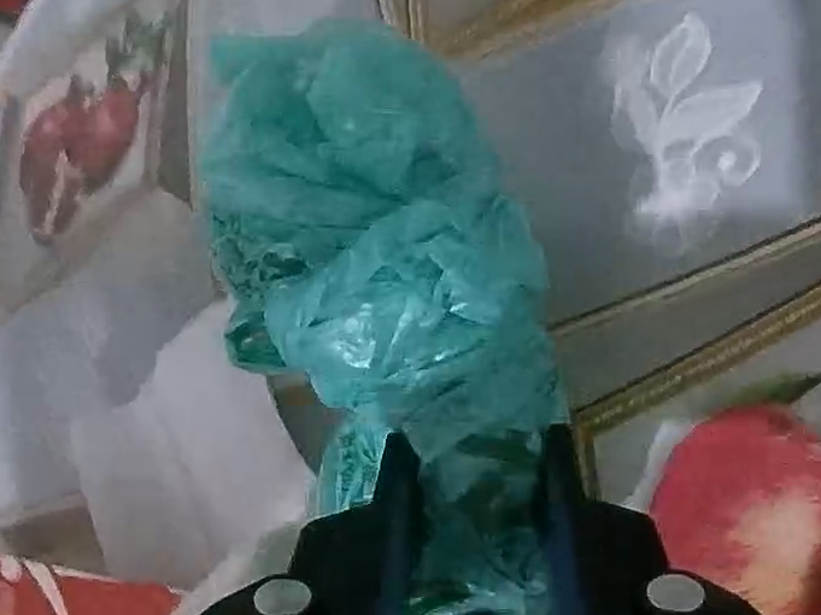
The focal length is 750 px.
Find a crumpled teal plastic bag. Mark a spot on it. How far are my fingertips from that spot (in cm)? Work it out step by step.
Where the fingertips would meet: pixel (475, 481), depth ≈ 12.9 cm
Crumpled teal plastic bag: pixel (377, 228), depth ≈ 11.7 cm
Ahead = object depth - fingertip depth = 11.7 - 12.9 = -1.2 cm
Right of the fingertips ≈ -1.6 cm
Down from the fingertips ≈ -4.4 cm
Total distance = sqrt(ahead^2 + right^2 + down^2) = sqrt((-1.2)^2 + (-1.6)^2 + (-4.4)^2) = 4.8 cm
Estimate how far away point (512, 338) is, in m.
0.119
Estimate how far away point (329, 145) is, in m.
0.118
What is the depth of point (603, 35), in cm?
18.4
